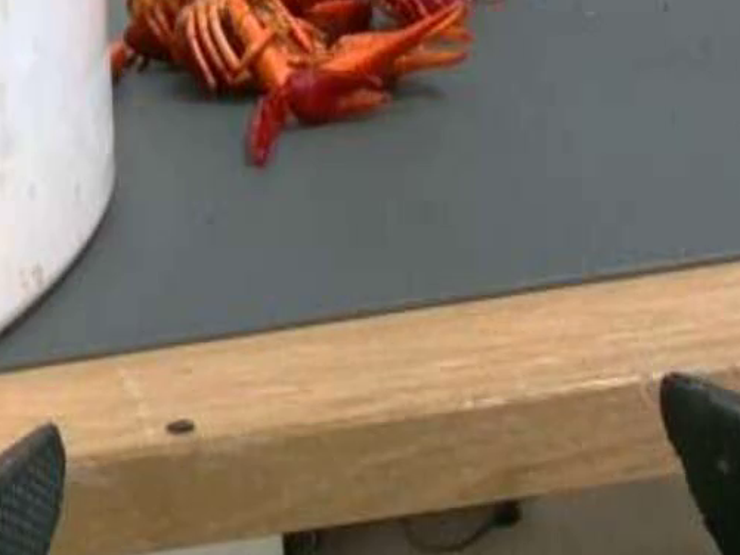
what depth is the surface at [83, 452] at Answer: 14.2 cm
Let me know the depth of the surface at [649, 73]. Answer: 27.2 cm
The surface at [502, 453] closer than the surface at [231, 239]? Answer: Yep
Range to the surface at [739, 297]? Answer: 17.0 cm
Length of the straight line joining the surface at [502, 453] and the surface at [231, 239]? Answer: 8.9 cm
